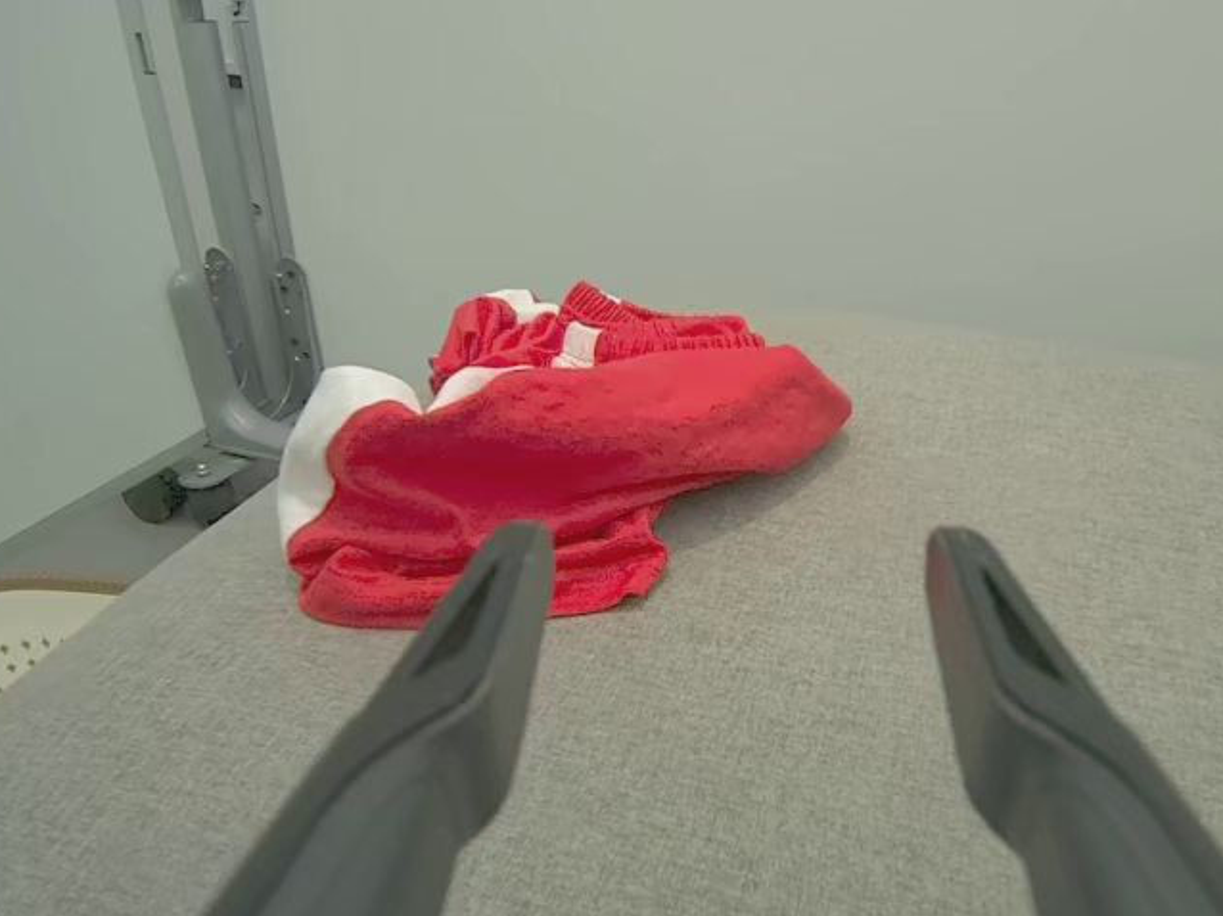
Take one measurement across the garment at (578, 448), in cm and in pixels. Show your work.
Actual size: about 20.0 cm
Edge pixels: (283, 469), (836, 430)
Size in the image = sqrt((836 - 283)^2 + (469 - 430)^2) = 554 px
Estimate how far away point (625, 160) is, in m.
0.888
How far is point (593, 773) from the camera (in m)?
0.253
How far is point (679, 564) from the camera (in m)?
0.324
